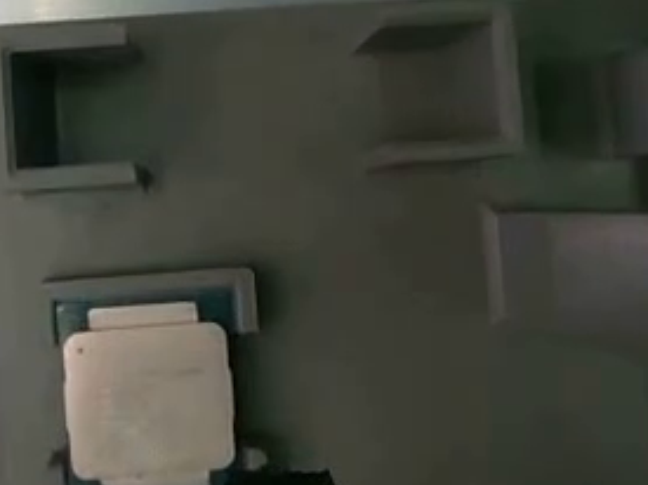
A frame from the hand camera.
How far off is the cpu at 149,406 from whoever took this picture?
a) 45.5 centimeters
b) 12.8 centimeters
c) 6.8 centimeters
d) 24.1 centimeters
d
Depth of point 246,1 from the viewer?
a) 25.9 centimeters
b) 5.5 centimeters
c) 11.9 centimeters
a
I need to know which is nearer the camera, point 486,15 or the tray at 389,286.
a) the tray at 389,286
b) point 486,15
b
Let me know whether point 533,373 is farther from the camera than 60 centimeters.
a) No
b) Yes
a
